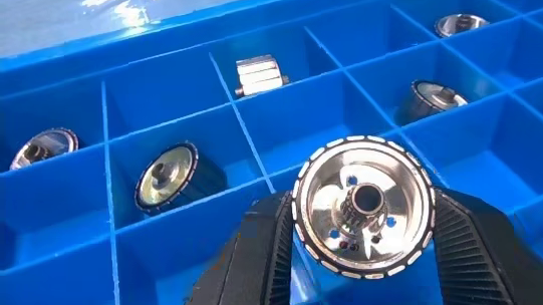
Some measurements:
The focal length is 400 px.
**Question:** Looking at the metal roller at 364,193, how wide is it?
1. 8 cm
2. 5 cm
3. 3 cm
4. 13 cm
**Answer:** 3.

